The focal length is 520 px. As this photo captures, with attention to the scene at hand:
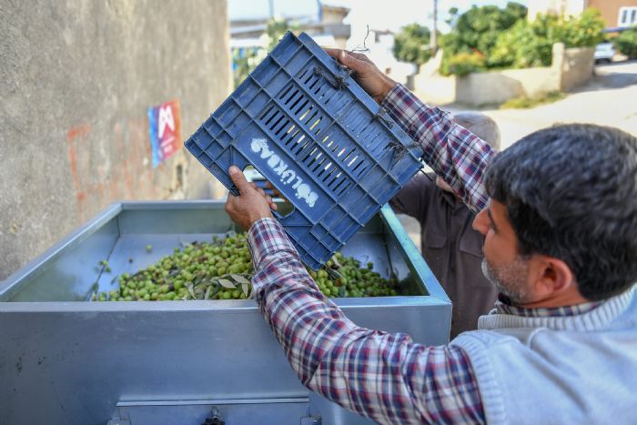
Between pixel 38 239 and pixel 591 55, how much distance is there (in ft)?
73.2

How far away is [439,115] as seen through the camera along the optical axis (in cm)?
222

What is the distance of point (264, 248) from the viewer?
1.64m

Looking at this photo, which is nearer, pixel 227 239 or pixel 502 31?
pixel 227 239

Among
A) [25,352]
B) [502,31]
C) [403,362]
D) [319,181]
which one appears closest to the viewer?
[403,362]

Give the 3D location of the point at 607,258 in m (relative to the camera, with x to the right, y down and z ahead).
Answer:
(0.64, 0.10, 1.14)

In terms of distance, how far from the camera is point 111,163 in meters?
4.71

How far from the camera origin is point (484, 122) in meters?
3.03

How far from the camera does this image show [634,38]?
27203 mm

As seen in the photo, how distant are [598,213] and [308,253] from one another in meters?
1.17

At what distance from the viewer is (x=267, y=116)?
202 cm

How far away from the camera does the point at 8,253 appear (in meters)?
2.87

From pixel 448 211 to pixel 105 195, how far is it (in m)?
3.02

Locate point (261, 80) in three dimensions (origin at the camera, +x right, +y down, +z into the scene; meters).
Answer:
(-0.22, -0.51, 1.99)

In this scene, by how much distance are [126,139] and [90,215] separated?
126 cm

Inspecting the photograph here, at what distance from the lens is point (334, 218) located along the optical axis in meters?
2.06

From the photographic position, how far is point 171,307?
1.69 m

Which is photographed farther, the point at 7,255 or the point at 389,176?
the point at 7,255

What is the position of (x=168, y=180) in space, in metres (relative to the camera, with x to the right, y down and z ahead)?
(-1.98, -0.42, 6.81)

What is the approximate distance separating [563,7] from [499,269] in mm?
25588

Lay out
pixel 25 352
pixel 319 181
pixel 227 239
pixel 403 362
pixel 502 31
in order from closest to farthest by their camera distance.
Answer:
pixel 403 362, pixel 25 352, pixel 319 181, pixel 227 239, pixel 502 31

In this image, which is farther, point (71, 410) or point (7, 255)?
point (7, 255)

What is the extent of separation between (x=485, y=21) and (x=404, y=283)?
24.8 meters
